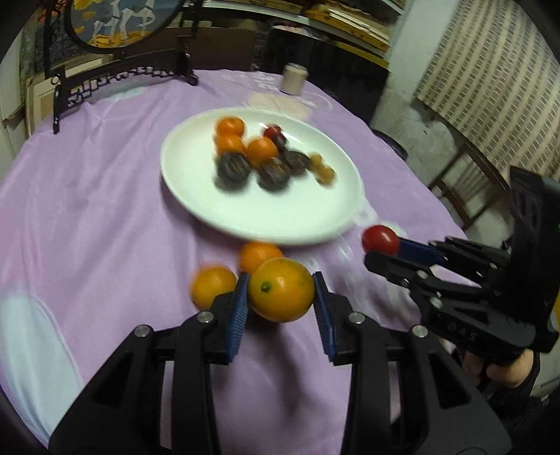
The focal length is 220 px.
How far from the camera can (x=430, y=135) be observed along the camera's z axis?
1.161 m

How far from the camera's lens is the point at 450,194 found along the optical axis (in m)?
0.900

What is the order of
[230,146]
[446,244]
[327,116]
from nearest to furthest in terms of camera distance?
1. [446,244]
2. [230,146]
3. [327,116]

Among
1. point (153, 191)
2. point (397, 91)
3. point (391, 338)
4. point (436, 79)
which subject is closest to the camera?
point (391, 338)

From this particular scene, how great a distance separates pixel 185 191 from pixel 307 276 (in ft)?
0.511

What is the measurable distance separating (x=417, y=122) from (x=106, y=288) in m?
1.784

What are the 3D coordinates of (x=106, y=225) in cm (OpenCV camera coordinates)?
(-17.5, 0.3, 16.6)

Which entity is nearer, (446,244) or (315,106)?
(446,244)

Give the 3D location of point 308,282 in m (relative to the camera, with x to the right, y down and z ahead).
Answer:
(0.014, 0.031, 0.107)

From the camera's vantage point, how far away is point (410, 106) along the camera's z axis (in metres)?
1.236

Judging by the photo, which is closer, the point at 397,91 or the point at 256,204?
the point at 256,204

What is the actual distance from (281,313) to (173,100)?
1.522 ft

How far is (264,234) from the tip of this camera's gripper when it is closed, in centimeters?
5.5

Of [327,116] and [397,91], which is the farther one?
[397,91]

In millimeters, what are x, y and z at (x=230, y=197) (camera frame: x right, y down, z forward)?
(-54, -27, 231)

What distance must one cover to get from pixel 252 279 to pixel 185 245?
0.345 feet

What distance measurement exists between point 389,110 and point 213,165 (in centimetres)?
171.5

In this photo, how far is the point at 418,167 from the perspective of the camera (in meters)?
1.320

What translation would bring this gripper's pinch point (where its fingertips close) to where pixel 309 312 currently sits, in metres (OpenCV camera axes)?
(0.027, 0.046, 0.050)

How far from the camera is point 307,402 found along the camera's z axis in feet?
0.408

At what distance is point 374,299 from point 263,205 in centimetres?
16.1

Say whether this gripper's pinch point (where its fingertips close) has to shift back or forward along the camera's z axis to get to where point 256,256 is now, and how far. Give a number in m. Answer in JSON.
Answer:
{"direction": "forward", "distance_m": 0.038}

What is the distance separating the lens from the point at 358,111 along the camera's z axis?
1.415m

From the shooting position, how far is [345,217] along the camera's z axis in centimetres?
22.8

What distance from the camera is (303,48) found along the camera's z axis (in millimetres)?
937

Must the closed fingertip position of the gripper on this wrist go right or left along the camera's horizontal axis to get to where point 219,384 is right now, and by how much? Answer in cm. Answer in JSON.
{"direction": "left", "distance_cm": 4.4}

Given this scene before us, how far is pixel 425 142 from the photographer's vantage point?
1218 millimetres
